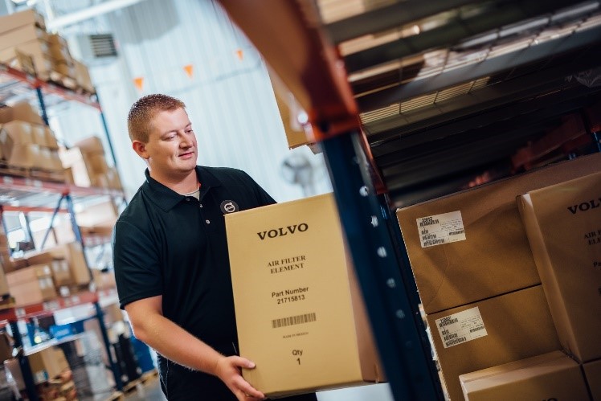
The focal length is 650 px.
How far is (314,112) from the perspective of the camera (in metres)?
1.06

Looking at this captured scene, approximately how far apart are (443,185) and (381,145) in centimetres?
304

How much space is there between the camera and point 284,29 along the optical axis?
0.81 m

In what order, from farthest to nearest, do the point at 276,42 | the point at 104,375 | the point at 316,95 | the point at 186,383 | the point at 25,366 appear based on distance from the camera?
the point at 104,375
the point at 25,366
the point at 186,383
the point at 316,95
the point at 276,42

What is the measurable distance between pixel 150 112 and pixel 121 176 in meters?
7.46

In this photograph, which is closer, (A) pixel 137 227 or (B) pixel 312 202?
(B) pixel 312 202

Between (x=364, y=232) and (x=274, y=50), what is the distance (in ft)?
1.35

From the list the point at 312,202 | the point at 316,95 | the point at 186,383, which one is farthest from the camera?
the point at 186,383

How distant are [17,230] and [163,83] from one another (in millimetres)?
3176

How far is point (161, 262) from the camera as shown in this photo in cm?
205

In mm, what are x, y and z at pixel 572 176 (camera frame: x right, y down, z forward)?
(874, -77, 2088)

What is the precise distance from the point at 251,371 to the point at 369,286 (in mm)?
602

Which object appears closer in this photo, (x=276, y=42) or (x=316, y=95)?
(x=276, y=42)

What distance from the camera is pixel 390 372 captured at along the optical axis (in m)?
1.14

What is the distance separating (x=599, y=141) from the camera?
3.14 metres

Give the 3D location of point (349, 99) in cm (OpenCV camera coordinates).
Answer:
(8, -17, 107)

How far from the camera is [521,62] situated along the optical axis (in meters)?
1.50

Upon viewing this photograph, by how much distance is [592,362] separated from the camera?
166 centimetres

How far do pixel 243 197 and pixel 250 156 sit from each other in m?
7.05

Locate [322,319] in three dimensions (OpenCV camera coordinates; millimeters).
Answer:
(53, 283, 1547)

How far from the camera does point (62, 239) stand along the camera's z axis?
6875 mm

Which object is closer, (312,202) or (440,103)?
(312,202)

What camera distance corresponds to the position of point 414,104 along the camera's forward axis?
6.43ft
